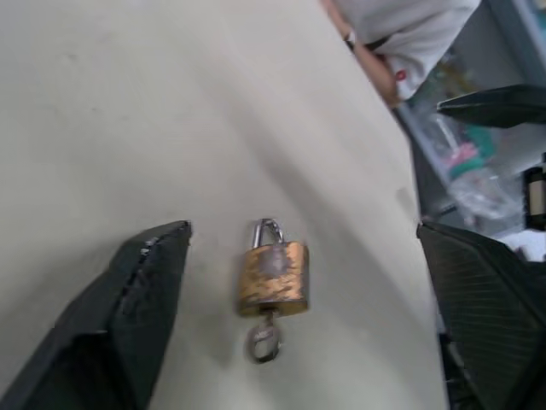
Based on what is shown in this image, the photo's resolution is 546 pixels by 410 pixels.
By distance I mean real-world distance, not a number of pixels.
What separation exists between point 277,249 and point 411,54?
90.6cm

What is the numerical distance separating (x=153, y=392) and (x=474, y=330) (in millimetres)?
70

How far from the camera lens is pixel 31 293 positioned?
2.79 inches

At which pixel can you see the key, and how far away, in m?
[262, 341], 0.104 m

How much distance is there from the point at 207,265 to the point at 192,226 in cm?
1.4

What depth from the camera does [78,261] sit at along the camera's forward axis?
0.263 feet

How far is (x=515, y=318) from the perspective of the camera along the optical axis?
62 millimetres

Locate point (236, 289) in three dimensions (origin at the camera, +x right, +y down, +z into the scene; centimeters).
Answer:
(-1.2, 2.7, 11.1)

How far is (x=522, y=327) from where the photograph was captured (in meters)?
0.060

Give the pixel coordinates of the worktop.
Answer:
(128, 110)

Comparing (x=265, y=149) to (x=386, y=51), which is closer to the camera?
(x=265, y=149)

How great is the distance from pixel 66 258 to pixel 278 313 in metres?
0.062

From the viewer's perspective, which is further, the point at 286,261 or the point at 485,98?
the point at 485,98

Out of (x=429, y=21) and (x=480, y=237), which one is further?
(x=429, y=21)

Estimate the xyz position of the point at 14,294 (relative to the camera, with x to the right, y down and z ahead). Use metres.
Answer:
(-0.053, 0.018, 0.069)

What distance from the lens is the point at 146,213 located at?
100 millimetres

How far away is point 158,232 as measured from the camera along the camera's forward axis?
0.084 meters

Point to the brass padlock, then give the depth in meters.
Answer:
[273,274], 0.108 meters

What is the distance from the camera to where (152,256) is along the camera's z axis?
73 mm

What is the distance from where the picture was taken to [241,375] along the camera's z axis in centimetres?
9.7
